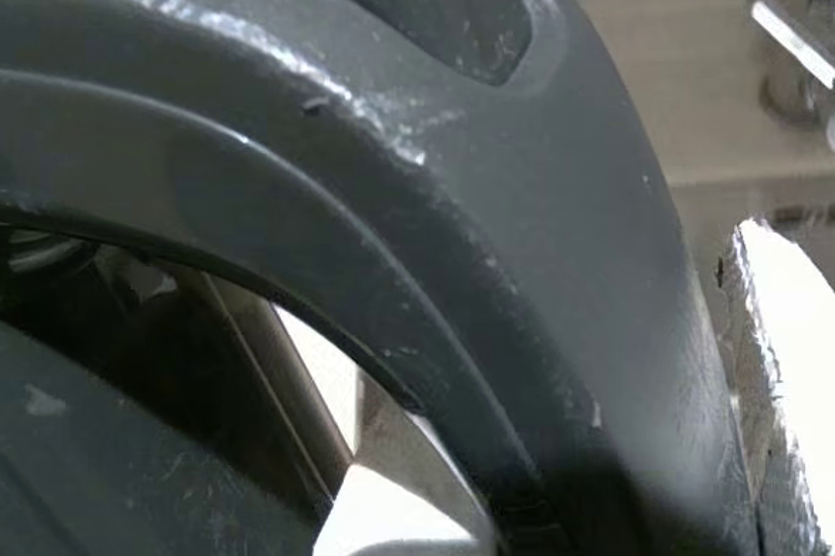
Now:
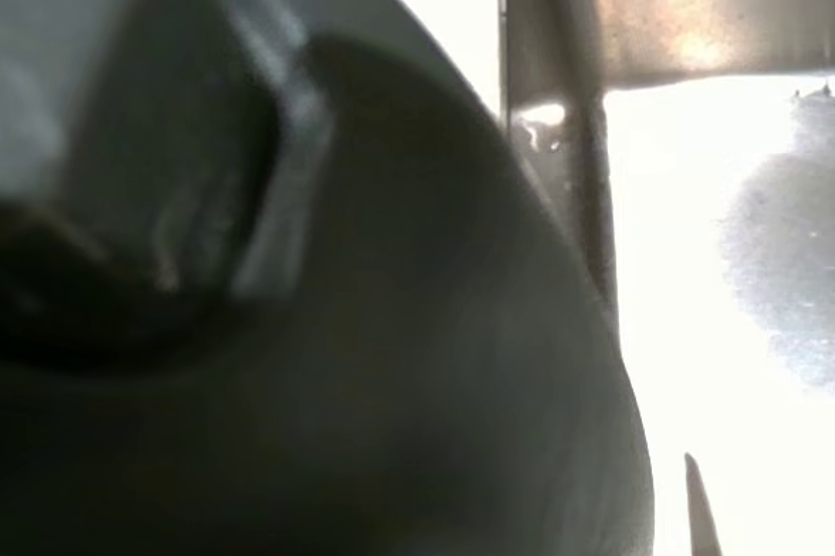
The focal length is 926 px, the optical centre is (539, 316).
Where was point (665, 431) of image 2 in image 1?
out of view
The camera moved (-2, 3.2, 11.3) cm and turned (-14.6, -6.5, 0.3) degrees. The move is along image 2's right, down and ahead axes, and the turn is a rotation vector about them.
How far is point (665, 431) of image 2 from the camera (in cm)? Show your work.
Match in image 1: out of view, so can't triangulate
Estimated depth ≈ 45.9 cm
